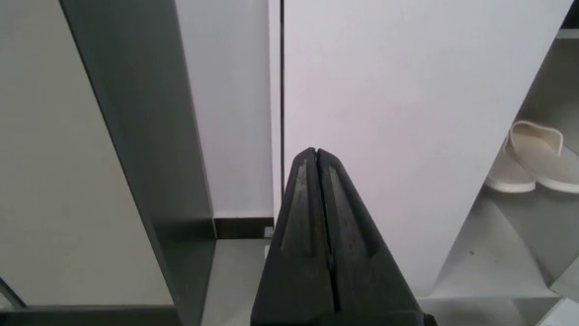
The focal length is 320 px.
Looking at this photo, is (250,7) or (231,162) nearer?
(250,7)

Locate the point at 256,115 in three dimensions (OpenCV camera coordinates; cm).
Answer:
(-6.4, -9.2, 63.0)

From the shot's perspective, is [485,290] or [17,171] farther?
[485,290]

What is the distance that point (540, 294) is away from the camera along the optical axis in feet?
1.804

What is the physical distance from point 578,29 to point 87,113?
50.7 centimetres

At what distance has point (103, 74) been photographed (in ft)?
0.996

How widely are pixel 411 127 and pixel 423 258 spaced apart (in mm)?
234

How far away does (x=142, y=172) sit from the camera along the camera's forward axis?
390 mm

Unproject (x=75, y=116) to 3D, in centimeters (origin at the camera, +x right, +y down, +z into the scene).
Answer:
(-20.8, -4.6, 31.9)

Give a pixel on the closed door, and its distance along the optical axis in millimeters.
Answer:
(421,109), 329 millimeters

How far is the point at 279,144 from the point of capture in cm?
34.6

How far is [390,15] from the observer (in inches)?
10.84

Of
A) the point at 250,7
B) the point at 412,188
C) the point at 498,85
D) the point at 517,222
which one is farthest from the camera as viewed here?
the point at 517,222

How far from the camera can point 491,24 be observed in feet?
0.930

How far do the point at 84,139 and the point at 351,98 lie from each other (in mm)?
274

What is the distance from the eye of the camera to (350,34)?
28.3 centimetres

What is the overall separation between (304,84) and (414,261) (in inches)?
12.86

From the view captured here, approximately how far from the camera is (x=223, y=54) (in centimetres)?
56.4
